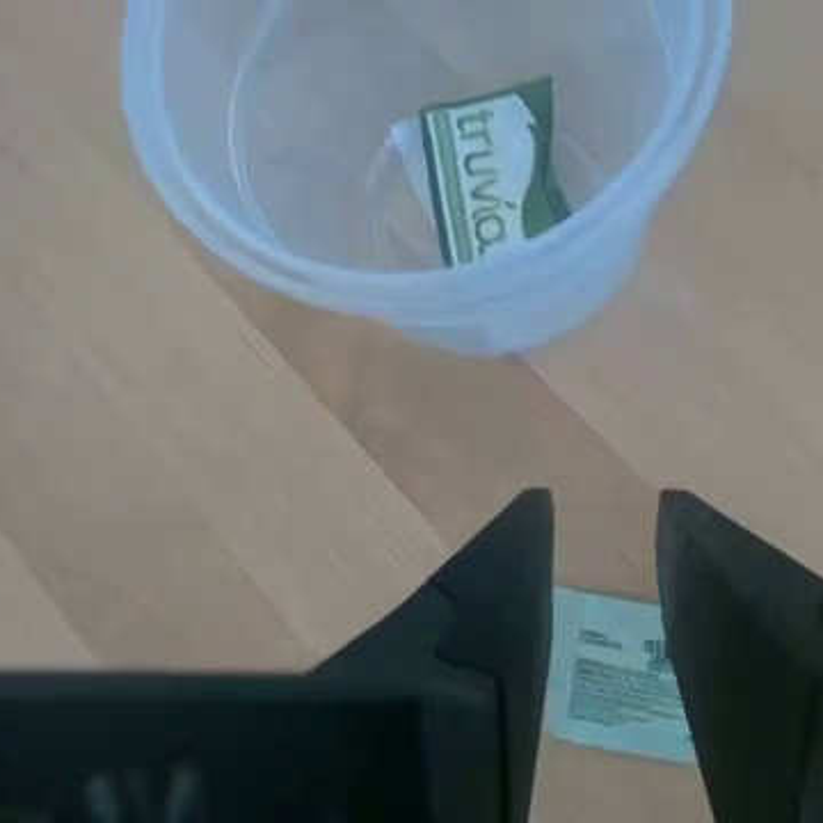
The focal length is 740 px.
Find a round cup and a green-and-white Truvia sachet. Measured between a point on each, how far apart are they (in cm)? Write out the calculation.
Round cup: pixel (273, 83), depth ~ 16.5 cm
Green-and-white Truvia sachet: pixel (497, 195), depth ~ 20.6 cm
Offset across the image ~ 5.0 cm
Depth offset = 20.6 - 16.5 = 4.1 cm
Distance = sqrt(offset across the image**2 + depth offset**2) = sqrt(5.0**2 + 4.1**2) = 6.5 cm
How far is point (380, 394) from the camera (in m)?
0.21
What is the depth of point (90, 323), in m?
0.22
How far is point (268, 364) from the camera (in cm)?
21.2
